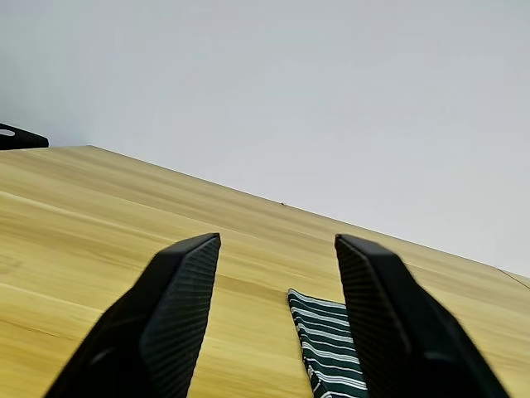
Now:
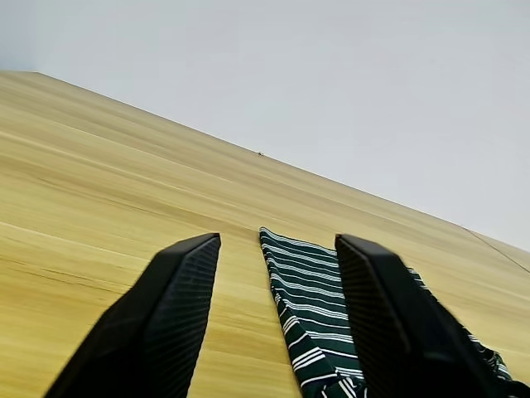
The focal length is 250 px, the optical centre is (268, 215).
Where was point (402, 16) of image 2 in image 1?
[411, 78]
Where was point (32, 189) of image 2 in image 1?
[95, 266]
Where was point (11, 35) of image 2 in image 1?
[69, 114]
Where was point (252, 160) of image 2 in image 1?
[278, 212]
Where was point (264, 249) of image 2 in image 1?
[294, 314]
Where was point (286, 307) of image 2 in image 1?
[320, 380]
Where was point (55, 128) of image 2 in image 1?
[110, 202]
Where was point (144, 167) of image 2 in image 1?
[183, 232]
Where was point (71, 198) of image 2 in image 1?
[126, 272]
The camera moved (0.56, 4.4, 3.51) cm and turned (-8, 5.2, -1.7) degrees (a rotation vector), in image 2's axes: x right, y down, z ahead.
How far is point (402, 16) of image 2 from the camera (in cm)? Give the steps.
Match in image 1: (411, 78)
Lens distortion: small
With the camera's turn undone = (411, 78) rotated by (8, -5.2, 1.7) degrees = (398, 41)
Shift in y = 41 - 16 = 25 px
Pixels from centre = 41 - 215 = -174 px
Depth = (focal length * move down - pixels from centre * move ahead) / shift = (250 * 4.4 - (-174) * 3.51) / 25 = (1100 - (-610.74)) / 25 = 1710.74 / 25 = 68.4 cm
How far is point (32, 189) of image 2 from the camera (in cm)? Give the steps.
Match in image 1: (95, 266)
Lens distortion: small
With the camera's turn undone = (95, 266) rotated by (8, -5.2, 1.7) degrees = (62, 227)
Shift in y = 227 - 189 = 38 px
Pixels from centre = 227 - 215 = 12 px
Depth = (focal length * move down - pixels from centre * move ahead) / shift = (250 * 4.4 - 12 * 3.51) / 38 = (1100 - 42.12) / 38 = 1057.88 / 38 = 27.8 cm
